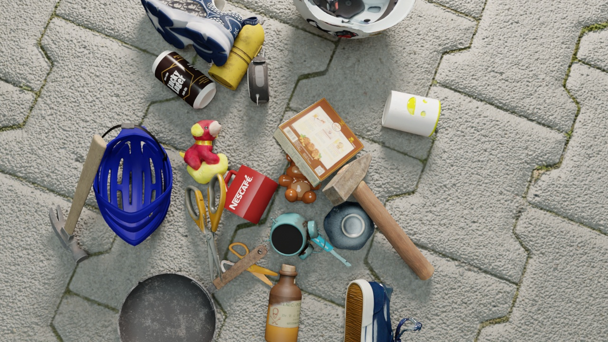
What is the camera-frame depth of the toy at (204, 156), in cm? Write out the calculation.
Opposite edges: (203, 120), (203, 184)
Real span parallel to the image plane ≈ 13.8 cm
Span in the image = 184 - 120 = 64 px
Focal length ≈ 440 px
Depth = focal length * real span / span in the image = 440 * 13.8 / 64 = 94.9 cm
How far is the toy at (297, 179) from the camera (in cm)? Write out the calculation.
Opposite edges: (286, 155), (313, 202)
Real span parallel to the image plane ≈ 11.7 cm
Span in the image = sqrt((313 - 286)^2 + (202 - 155)^2) = 54 px
Depth = focal length * real span / span in the image = 440 * 11.7 / 54 = 95.3 cm
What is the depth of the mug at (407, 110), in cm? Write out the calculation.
Opposite edges: (384, 106), (439, 119)
Real span parallel to the image plane ≈ 12.2 cm
Span in the image = sqrt((439 - 384)^2 + (119 - 106)^2) = 57 px
Depth = focal length * real span / span in the image = 440 * 12.2 / 57 = 94.2 cm
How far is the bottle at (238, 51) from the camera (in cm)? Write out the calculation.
Opposite edges: (258, 21), (219, 83)
Real span parallel to the image plane ≈ 16.2 cm
Span in the image = sqrt((258 - 219)^2 + (83 - 21)^2) = 73 px
Depth = focal length * real span / span in the image = 440 * 16.2 / 73 = 97.6 cm
